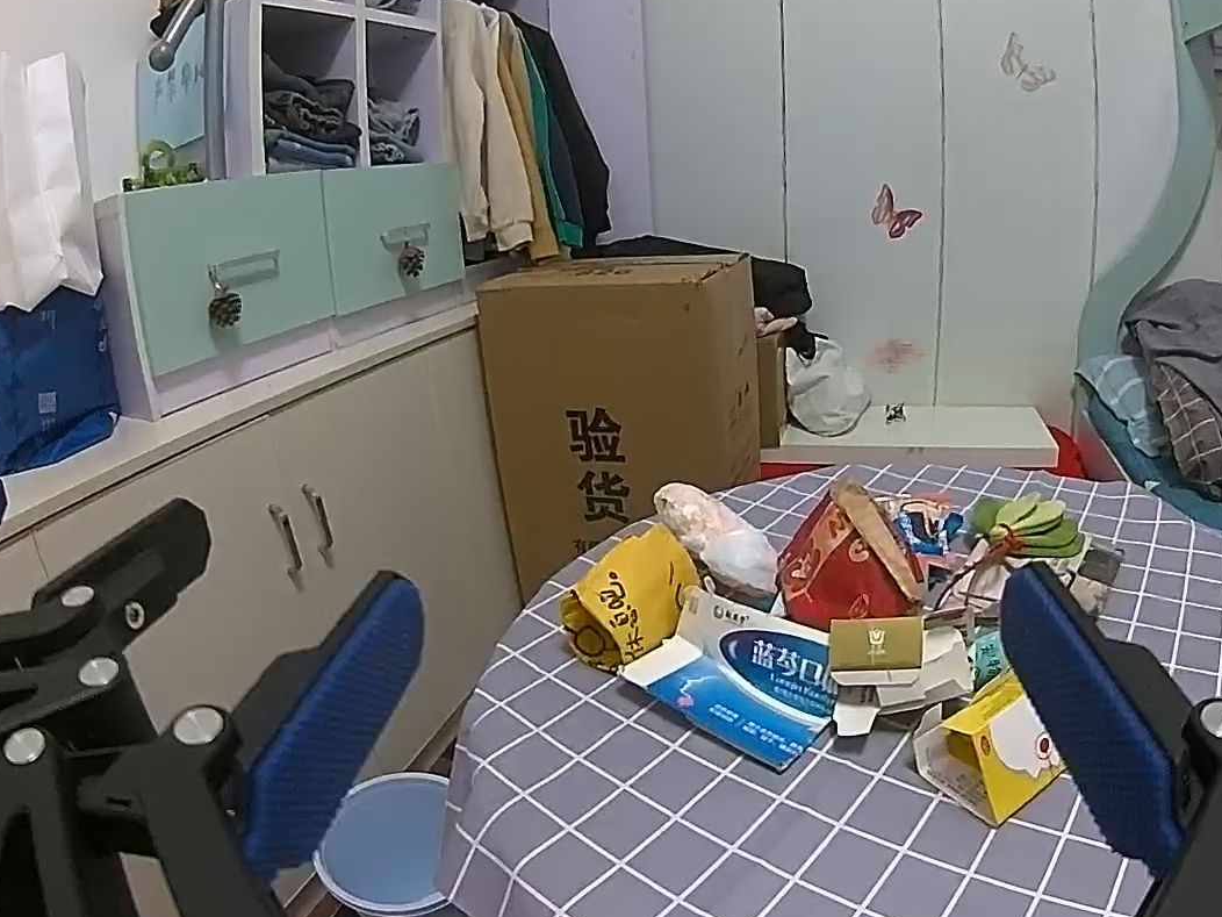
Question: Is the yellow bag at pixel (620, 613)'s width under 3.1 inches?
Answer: yes

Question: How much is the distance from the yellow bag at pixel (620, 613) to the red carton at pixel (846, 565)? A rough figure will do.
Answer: 0.14 meters

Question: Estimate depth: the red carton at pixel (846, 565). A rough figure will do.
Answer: 0.41 meters

